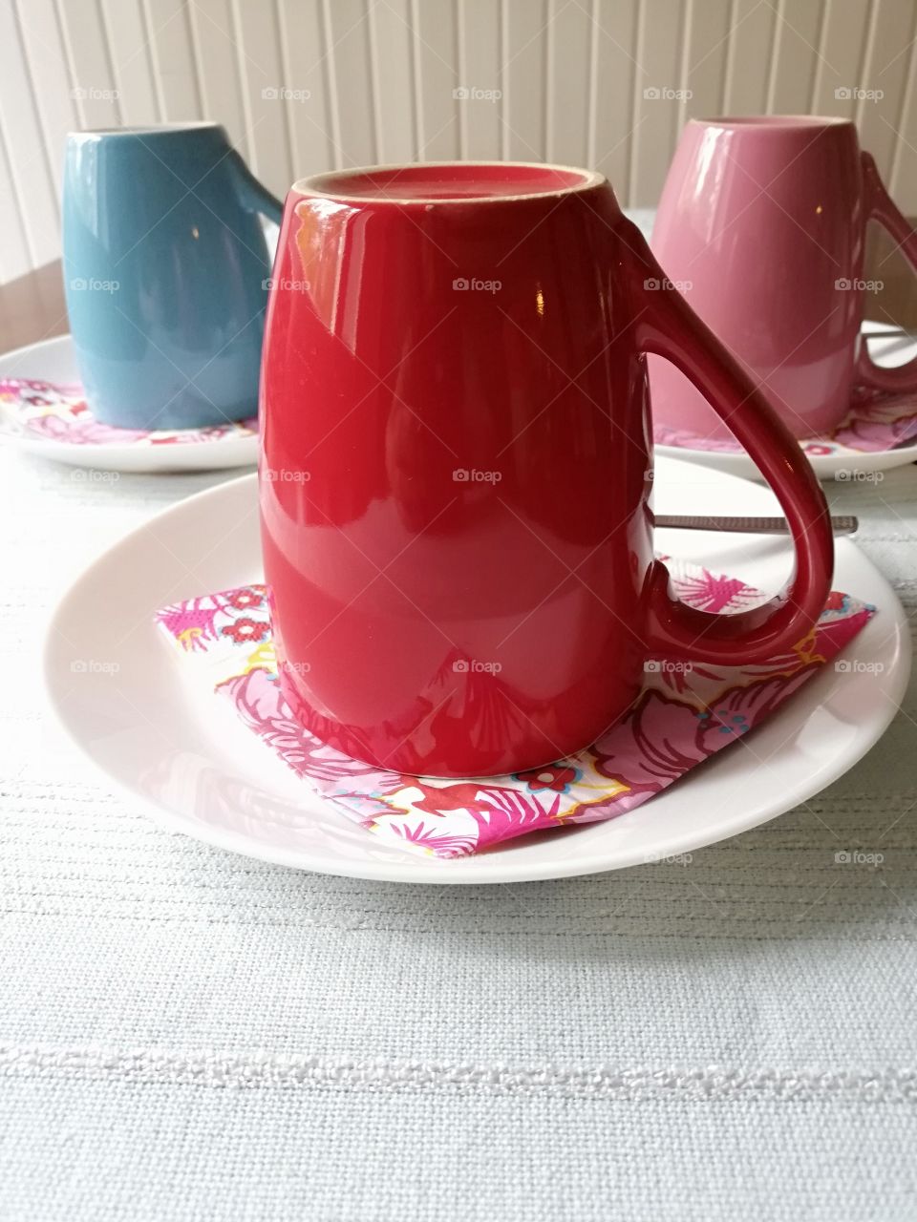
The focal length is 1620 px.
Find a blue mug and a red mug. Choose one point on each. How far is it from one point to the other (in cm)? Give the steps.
Blue mug: pixel (164, 275), depth ≈ 52.4 cm
Red mug: pixel (484, 466), depth ≈ 32.7 cm
Offset in the image plane ≈ 12.8 cm
Depth offset = 52.4 − 32.7 = 19.7 cm
Distance = √(offset in the image plane² + depth offset²) = √(12.8² + 19.7²) = 23.5 cm
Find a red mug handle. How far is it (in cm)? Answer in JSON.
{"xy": [773, 465], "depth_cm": 34.1}
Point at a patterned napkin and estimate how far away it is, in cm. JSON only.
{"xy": [532, 795], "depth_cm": 34.3}
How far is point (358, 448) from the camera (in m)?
0.331
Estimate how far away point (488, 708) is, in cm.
34.5
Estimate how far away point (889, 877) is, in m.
0.333
